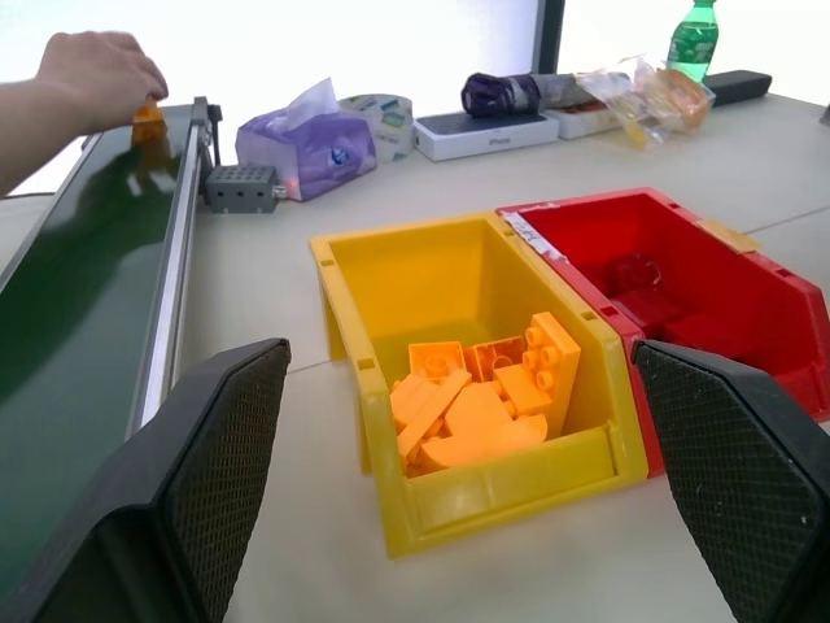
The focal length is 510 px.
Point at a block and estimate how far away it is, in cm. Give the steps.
Pixel: (433, 360)
Edges: (410, 363), (463, 361)
Apparent size = √((463 - 410)² + (363 - 361)²) = 53 px
Physical size ≈ 3.0 cm
Distance from the camera = focal length · physical size / apparent size = 510 · 3.0 / 53 = 28.9 cm
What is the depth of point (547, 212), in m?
0.333
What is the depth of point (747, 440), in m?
0.068
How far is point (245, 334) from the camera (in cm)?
34.2
